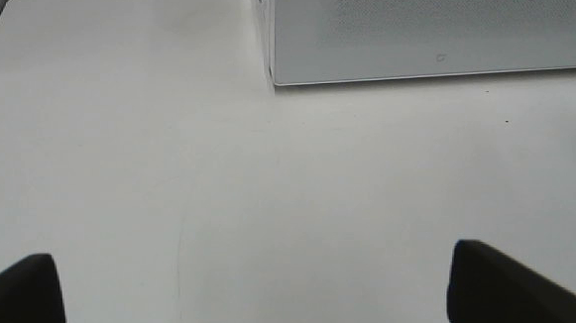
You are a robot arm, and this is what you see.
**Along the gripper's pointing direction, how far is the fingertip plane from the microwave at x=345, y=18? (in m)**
0.385 m

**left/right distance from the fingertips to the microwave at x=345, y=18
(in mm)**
90 mm right

